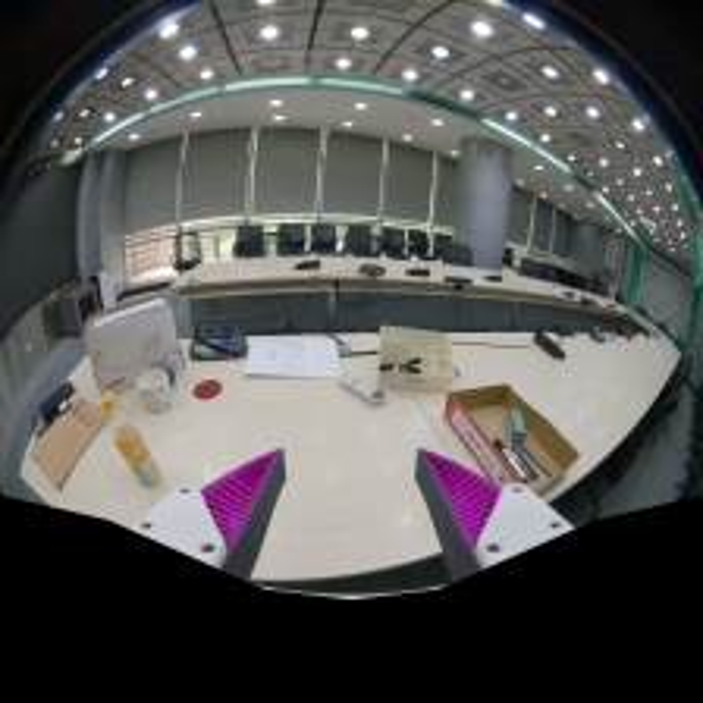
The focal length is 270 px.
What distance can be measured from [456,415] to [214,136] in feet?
18.779

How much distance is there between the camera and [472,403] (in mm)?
685

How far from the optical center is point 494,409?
699mm

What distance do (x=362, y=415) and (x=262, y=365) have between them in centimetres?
35.5

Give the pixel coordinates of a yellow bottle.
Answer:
[136,456]

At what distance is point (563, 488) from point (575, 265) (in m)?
11.167

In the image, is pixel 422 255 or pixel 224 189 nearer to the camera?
pixel 224 189

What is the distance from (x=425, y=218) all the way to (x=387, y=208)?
3.451 feet

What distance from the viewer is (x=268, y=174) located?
13.888ft

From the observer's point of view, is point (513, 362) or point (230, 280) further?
point (230, 280)

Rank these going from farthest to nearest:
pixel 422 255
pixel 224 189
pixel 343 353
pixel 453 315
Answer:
pixel 422 255 > pixel 224 189 > pixel 453 315 > pixel 343 353

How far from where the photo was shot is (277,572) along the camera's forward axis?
0.305m

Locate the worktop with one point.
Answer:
(346, 425)

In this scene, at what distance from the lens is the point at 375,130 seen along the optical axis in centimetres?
397.7

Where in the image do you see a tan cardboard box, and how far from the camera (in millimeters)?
(506,434), 607 millimeters

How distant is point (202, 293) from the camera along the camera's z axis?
5.791 ft

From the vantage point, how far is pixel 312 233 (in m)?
4.846

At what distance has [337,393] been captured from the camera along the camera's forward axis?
734 millimetres

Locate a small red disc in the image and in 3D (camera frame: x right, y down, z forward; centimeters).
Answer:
[208, 390], at (-40.2, 11.2, 69.1)

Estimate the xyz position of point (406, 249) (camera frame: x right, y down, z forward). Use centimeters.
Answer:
(121.2, -225.0, 573.6)

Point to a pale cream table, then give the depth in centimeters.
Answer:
(331, 456), 54.3 centimeters

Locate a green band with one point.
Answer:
[541,145]

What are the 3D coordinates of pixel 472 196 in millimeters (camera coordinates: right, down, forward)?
(2033, -2610, 3764)
